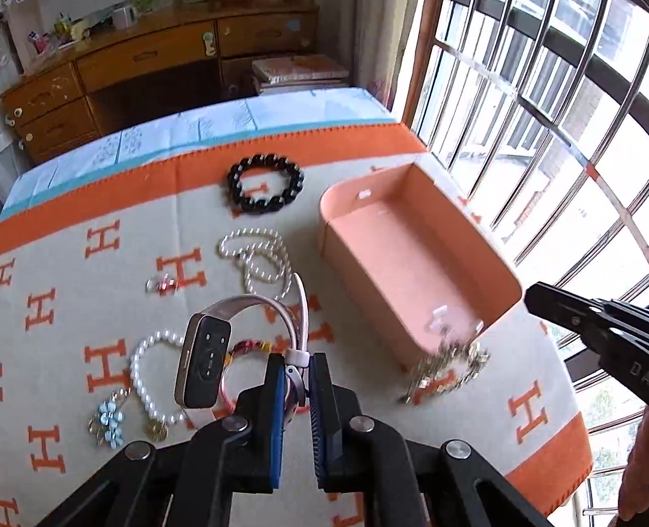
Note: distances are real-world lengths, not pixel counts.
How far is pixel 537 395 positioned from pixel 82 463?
0.415m

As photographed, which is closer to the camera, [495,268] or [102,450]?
[102,450]

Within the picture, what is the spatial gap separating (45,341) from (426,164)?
1.628ft

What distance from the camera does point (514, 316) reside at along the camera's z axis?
0.277 m

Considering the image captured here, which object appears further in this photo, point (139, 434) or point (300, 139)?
point (300, 139)

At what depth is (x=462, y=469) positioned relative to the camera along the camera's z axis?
0.053m

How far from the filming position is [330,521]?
0.167 meters

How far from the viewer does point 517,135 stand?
1.426m

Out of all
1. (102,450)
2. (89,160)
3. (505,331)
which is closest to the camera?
(102,450)

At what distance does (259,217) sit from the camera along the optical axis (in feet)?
1.028

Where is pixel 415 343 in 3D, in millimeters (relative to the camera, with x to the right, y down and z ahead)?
(64, 54, 206)

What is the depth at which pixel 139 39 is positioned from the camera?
68.1cm

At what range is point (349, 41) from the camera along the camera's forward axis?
2.622 feet

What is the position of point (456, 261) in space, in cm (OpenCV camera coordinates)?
(13.7, -0.3, 30.4)

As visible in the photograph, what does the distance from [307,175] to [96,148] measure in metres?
0.353

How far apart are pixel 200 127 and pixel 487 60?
799 millimetres

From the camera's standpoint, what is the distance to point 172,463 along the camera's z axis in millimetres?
55
